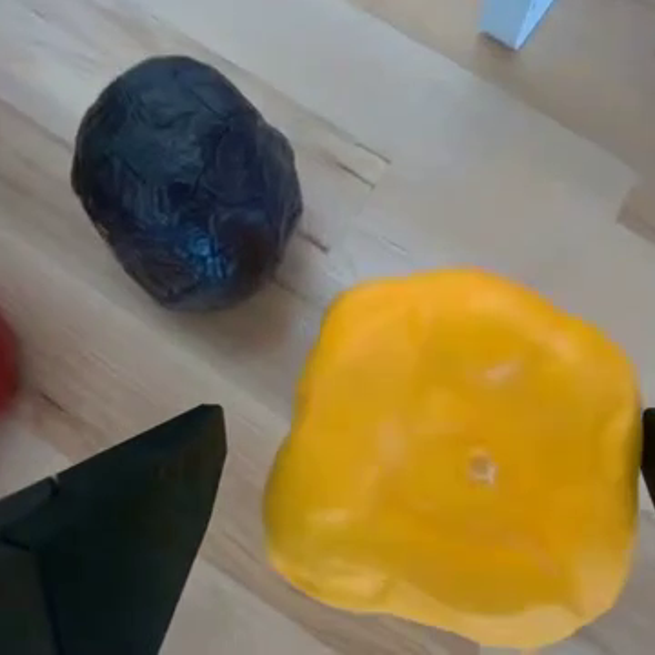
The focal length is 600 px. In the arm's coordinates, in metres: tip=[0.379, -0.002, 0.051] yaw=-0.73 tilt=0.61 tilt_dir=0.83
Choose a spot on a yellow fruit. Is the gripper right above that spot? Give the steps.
Yellow fruit: at (461, 453)
Spot straight below the gripper: (437, 432)
Offset right in the picture ≈ 0.003 m
Offset up in the picture ≈ -0.004 m
Picture right, in the arm's axes = (cos(yaw), sin(yaw)) = (cos(-0.73), sin(-0.73)) = (0.745, -0.667)
Picture up, in the arm's axes = (-sin(yaw), cos(yaw)) = (0.667, 0.745)
Move = offset right * picture right + offset up * picture up = 0.003 * (0.745, -0.667) + (-0.004) * (0.667, 0.745) = (0.000, -0.005) m
Goal = tip + move = (0.379, -0.002) + (0.000, -0.005) = (0.379, -0.007) m
Distance to move = sqrt(0.000^2 + (-0.005)^2) = 0.005 m
Lined up (within 0.02 m)? 0.005 < 0.02, so yes
